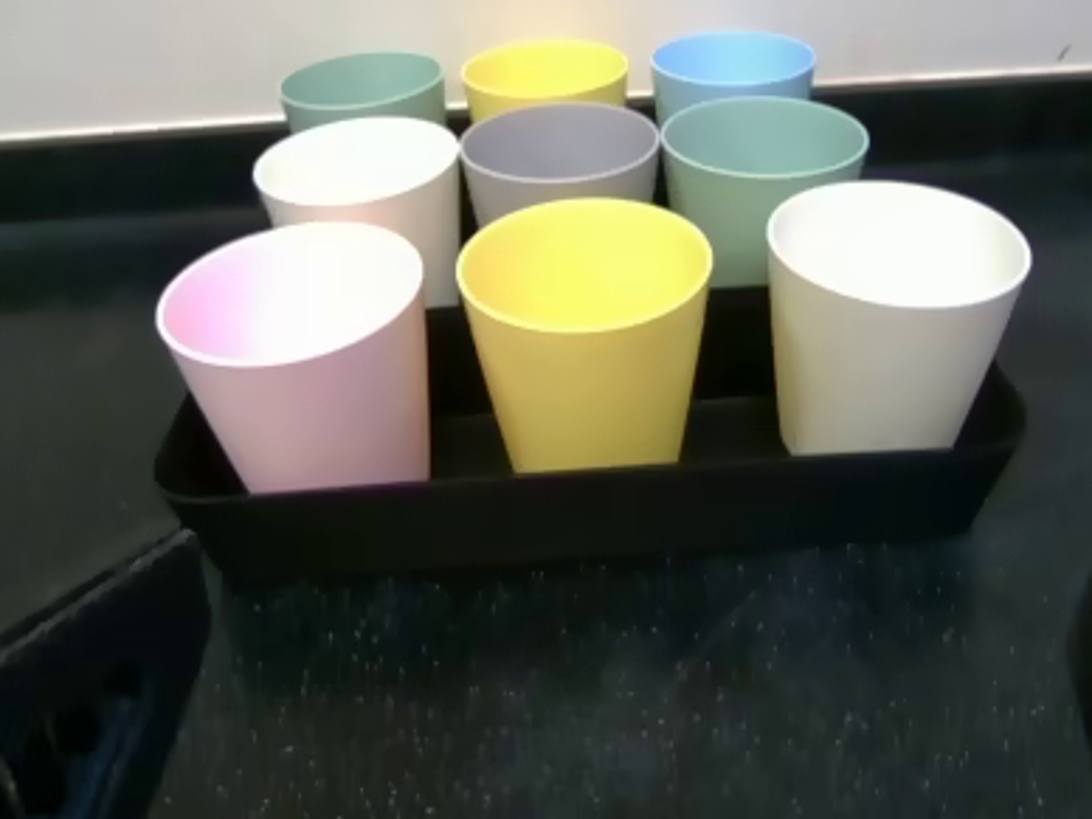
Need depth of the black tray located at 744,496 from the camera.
Around 11.0 inches.
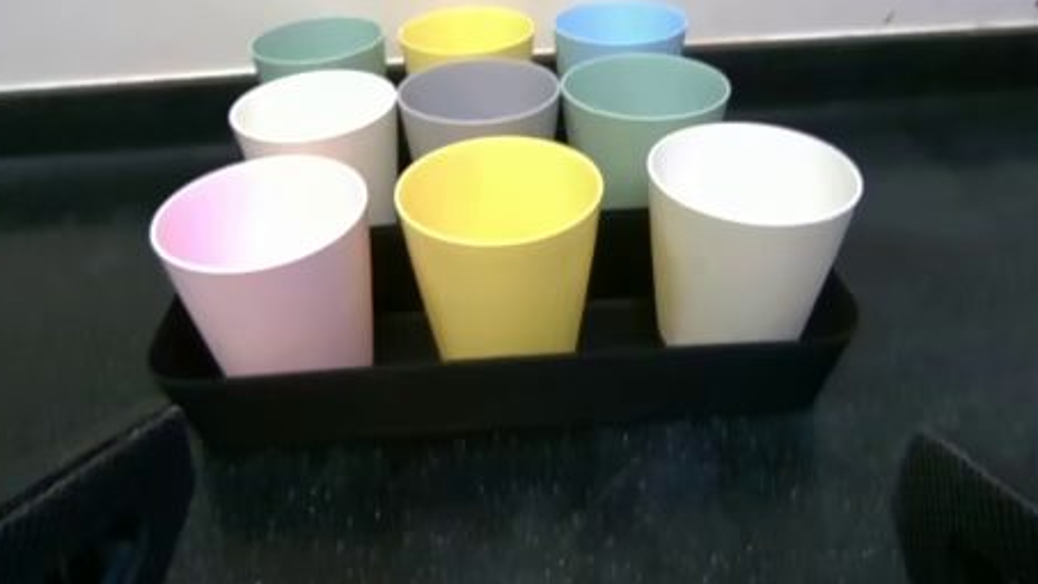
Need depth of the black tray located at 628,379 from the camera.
Around 11.0 inches.
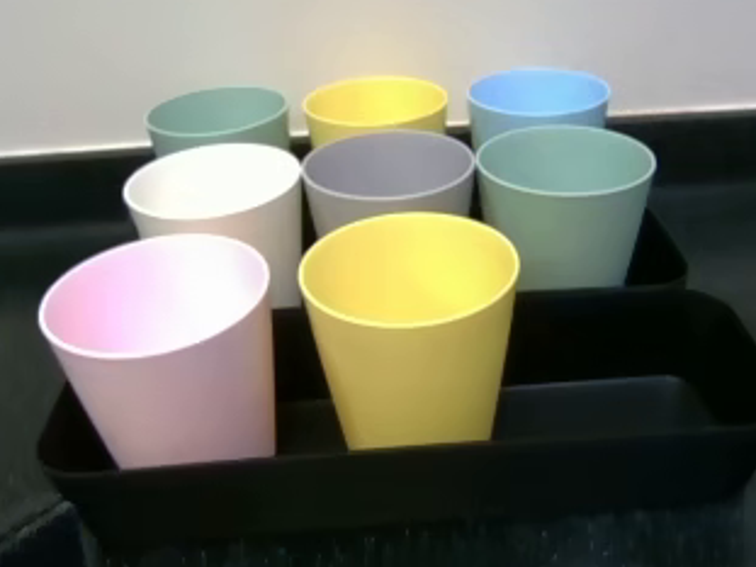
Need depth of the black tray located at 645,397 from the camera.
Around 13.7 inches.
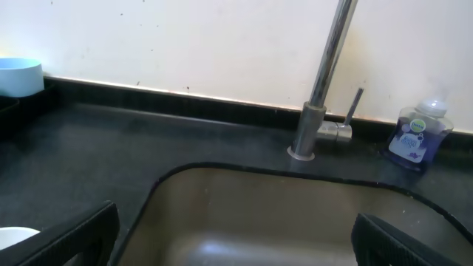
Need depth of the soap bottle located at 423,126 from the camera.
Around 14.2 inches.
